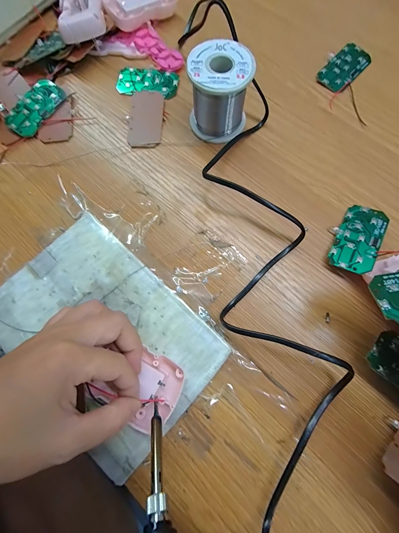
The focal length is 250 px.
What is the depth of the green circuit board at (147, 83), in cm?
29.8
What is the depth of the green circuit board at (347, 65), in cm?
29.9
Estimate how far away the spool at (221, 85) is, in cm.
25.3
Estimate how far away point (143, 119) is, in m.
0.281
